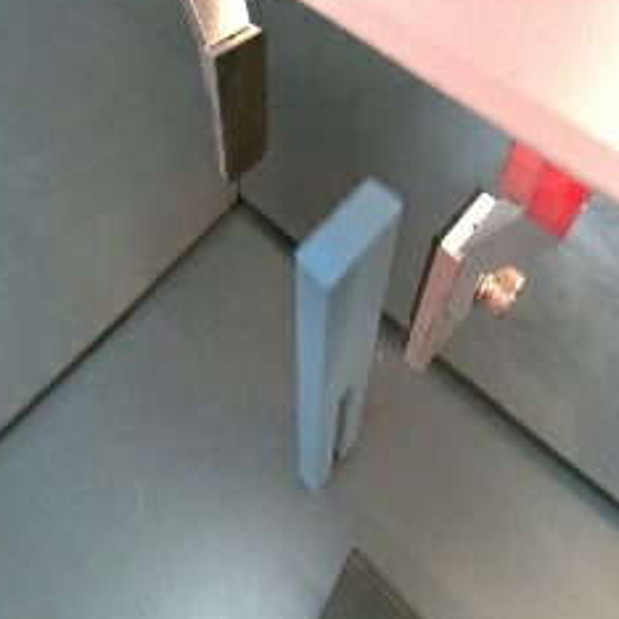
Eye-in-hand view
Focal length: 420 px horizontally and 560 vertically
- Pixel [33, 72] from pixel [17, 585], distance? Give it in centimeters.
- About 23.7 cm, straight-line.
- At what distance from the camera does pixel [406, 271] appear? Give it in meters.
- Approximately 0.291 m.
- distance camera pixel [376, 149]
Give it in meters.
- Estimated at 0.300 m.
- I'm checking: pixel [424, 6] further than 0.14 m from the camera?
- no
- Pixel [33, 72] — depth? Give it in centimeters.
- Its depth is about 26.5 cm.
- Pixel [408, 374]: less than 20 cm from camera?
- no
